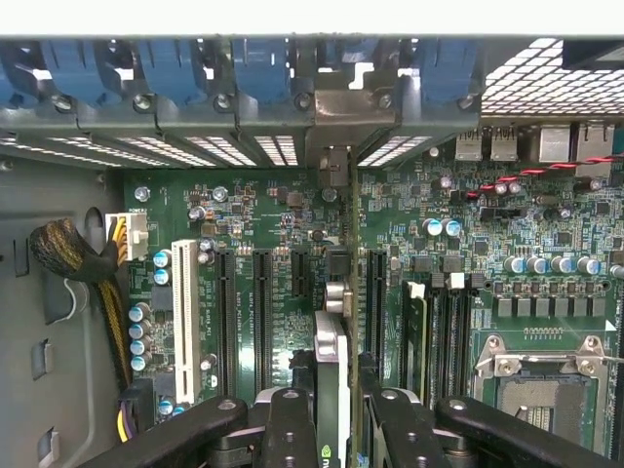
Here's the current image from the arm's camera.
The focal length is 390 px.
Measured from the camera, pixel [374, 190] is 20.8 centimeters away.
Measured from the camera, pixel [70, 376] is 17.3 centimeters away.
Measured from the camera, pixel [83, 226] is 18.2 centimeters away.
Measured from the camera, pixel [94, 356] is 19.0 centimeters away.
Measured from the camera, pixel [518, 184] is 19.5 centimeters away.
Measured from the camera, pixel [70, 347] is 17.3 centimeters away.
